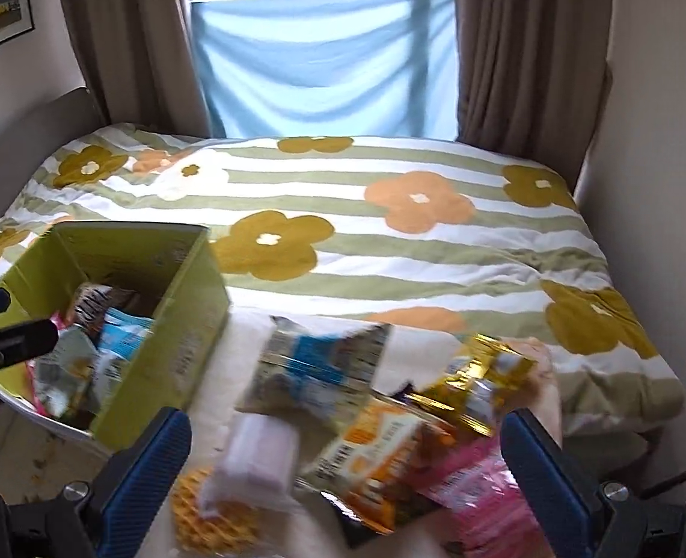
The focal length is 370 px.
est. distance the striped flower quilt located at (403, 234) to the pink packet located at (487, 517)	69 centimeters.
more remote of the waffle packet located at (216, 517) and the gold packet located at (481, 378)	The gold packet.
lens-to-grey-blue packet located at (318, 366) distance	33 centimeters.
the orange packet located at (379, 457) camera distance	25 centimeters.
estimated depth of the pink packet located at (487, 517)	22 centimeters.
lens-to-spot at (334, 227) distance	88 centimeters.
